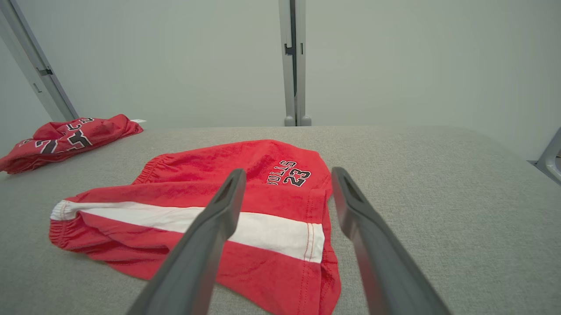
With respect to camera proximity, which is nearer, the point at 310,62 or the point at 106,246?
the point at 106,246

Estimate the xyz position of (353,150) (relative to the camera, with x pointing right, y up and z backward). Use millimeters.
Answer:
(135, 12, -397)

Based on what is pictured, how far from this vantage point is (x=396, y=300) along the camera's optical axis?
53 millimetres

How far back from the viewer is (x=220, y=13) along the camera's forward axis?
2.353 feet

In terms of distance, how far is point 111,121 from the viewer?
537 mm

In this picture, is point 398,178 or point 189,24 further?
point 189,24

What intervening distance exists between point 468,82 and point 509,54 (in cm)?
13.7

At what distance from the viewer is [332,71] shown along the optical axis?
0.78 meters

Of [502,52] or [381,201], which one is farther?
[502,52]

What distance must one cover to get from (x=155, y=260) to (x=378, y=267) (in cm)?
24.8

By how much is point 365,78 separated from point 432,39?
0.753ft

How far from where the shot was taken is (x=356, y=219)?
3.08 inches

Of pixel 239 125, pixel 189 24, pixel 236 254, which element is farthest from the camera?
pixel 239 125

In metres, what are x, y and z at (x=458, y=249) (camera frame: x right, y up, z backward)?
(0.196, -0.101, -0.229)

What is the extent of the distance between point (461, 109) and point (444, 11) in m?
0.35

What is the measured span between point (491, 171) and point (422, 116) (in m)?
0.55

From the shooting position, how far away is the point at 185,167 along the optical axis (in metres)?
0.34

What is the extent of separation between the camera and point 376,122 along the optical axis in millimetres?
856

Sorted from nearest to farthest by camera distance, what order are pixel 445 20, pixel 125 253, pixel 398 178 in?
pixel 125 253
pixel 398 178
pixel 445 20

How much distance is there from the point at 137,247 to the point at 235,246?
4.38 inches

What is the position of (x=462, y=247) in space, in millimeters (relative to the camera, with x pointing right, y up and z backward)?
(201, -100, -230)

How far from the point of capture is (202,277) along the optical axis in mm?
63

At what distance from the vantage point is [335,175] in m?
0.10
